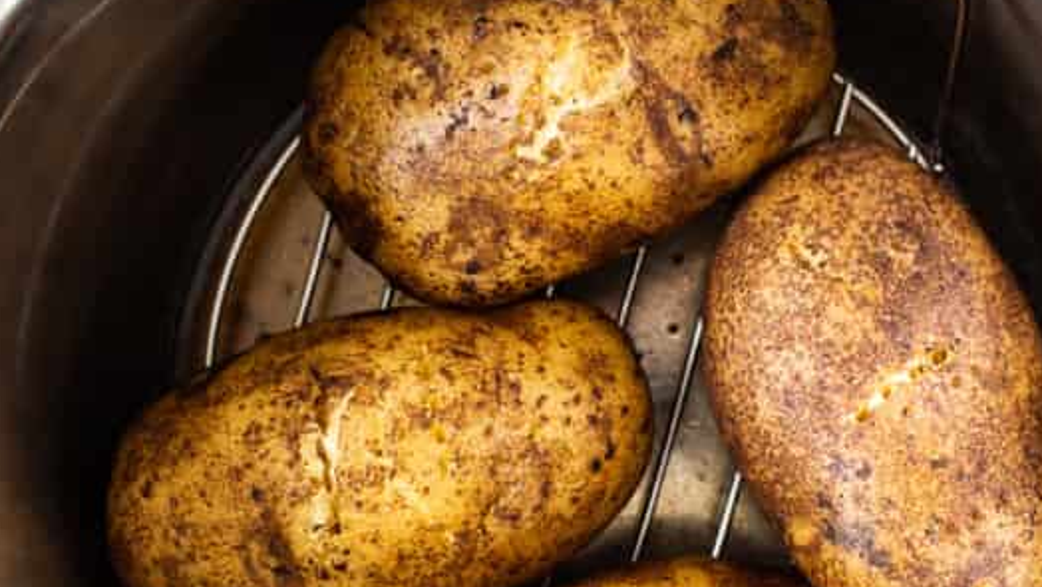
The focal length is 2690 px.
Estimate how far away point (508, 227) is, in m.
0.572
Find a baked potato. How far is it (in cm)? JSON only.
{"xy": [376, 470], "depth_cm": 56.2}
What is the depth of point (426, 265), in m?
0.582
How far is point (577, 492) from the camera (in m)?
0.576
